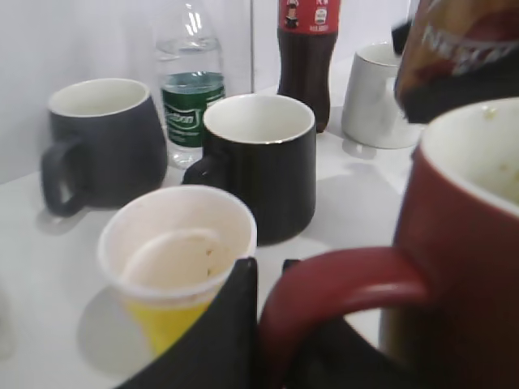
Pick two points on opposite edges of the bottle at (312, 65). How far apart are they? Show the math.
Actual size: about 4.9 cm
Endpoints: (281, 64), (330, 66)
Size in pixels = sqrt((330 - 281)^2 + (66 - 64)^2) = 49 px
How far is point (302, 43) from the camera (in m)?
0.374
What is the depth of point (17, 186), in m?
0.362
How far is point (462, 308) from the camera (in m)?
0.068
